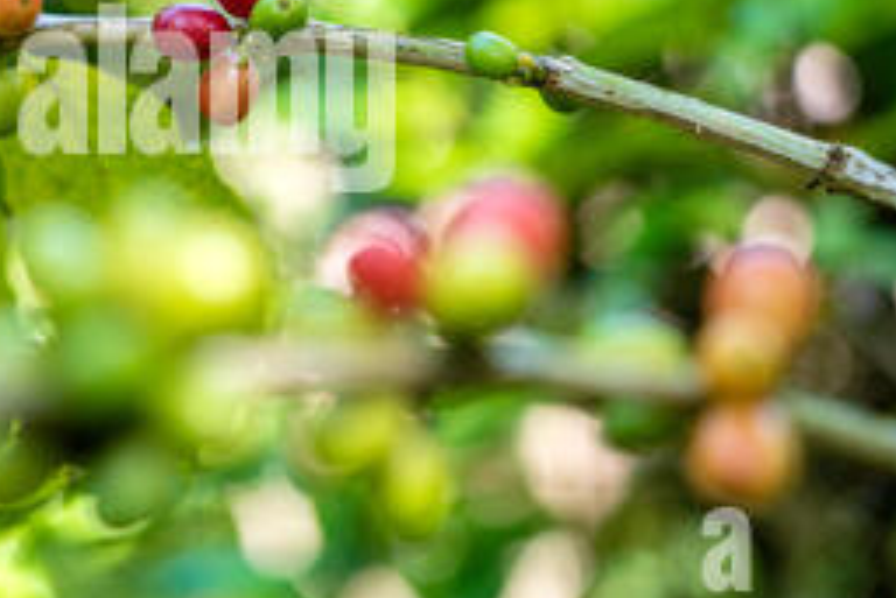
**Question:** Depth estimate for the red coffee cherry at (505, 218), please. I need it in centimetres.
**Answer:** Looks like 30.2 cm.

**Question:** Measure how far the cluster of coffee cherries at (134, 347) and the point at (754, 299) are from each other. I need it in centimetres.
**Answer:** I'd say 13.3 cm.

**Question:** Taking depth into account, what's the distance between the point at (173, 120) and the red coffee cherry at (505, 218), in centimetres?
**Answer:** My estimate is 9.9 cm.

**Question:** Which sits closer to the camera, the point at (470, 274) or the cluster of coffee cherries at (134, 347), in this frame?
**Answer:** Pretty sure it's the cluster of coffee cherries at (134, 347).

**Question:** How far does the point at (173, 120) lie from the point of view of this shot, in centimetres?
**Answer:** That's 39.2 cm.

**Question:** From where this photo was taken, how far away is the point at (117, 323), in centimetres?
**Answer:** The camera is 24.7 cm from the point at (117, 323).

